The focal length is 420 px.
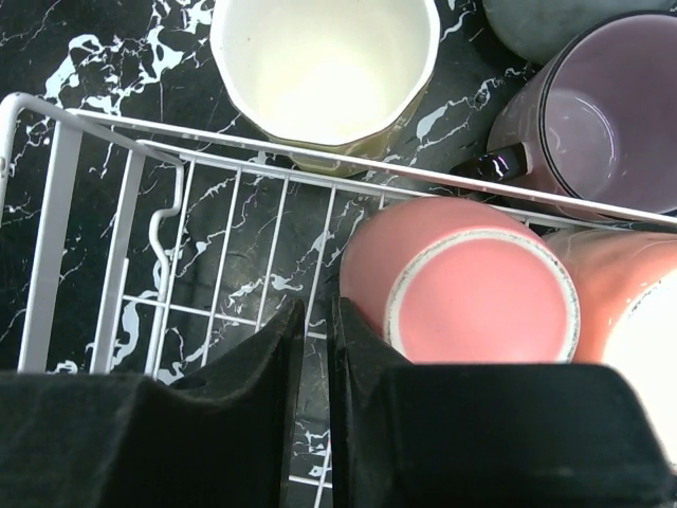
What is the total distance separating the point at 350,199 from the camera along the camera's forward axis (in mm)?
265

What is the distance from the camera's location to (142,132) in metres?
0.27

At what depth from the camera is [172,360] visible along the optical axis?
0.28m

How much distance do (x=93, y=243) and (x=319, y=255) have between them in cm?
15.1

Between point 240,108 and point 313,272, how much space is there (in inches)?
5.41

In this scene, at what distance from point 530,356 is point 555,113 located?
19.1 centimetres

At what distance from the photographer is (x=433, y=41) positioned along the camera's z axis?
0.486ft

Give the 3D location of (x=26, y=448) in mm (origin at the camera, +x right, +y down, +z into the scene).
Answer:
(-26, 16, 34)

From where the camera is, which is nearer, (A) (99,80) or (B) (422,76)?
(B) (422,76)

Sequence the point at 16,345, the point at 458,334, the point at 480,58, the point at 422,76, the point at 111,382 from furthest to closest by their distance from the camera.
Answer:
the point at 16,345 > the point at 480,58 > the point at 422,76 > the point at 458,334 > the point at 111,382

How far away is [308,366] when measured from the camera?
10.79 inches

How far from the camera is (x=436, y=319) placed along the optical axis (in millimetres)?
122

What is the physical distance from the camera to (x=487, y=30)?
0.26 metres

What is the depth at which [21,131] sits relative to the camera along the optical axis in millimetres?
270

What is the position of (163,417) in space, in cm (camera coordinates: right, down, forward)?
(-1.7, 1.5, 3.9)

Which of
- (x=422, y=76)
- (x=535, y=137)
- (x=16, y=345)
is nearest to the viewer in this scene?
(x=422, y=76)

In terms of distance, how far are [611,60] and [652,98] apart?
3.1cm

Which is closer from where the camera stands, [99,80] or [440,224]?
[440,224]

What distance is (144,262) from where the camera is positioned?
0.27 metres

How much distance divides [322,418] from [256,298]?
91 millimetres

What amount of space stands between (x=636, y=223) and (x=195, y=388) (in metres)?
0.18

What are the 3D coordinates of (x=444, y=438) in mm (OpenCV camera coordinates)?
(9, 15, 34)

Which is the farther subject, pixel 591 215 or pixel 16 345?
pixel 16 345
